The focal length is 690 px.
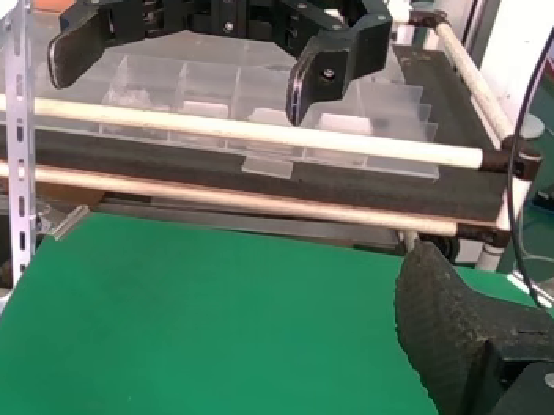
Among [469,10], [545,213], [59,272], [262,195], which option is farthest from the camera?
[545,213]

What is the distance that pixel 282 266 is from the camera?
32.23 inches

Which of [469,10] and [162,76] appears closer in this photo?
[162,76]

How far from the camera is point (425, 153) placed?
1009mm

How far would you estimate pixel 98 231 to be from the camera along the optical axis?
32.09 inches

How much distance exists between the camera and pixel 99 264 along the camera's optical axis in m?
0.760

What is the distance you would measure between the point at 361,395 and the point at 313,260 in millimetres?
211

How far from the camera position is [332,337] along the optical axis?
731mm

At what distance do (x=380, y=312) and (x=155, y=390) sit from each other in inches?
10.90

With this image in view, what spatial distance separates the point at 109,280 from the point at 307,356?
9.00 inches

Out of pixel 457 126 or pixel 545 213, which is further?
pixel 545 213

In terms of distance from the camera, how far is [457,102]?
1.322m

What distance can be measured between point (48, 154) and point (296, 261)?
0.468 metres

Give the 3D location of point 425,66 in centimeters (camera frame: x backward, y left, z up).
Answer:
(-146.7, -28.9, 28.3)

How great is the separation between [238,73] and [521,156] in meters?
0.520

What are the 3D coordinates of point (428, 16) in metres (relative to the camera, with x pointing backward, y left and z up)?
(-1.560, -0.313, 0.408)

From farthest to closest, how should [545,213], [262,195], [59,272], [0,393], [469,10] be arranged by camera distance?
[545,213]
[469,10]
[262,195]
[59,272]
[0,393]

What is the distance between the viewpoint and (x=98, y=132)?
109.4cm

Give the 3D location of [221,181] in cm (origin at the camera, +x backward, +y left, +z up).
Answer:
(-104.5, 8.8, 3.9)

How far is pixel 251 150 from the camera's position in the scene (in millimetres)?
1079

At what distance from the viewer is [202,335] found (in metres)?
0.695

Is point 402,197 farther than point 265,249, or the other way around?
point 402,197

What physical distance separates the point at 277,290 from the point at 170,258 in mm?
129
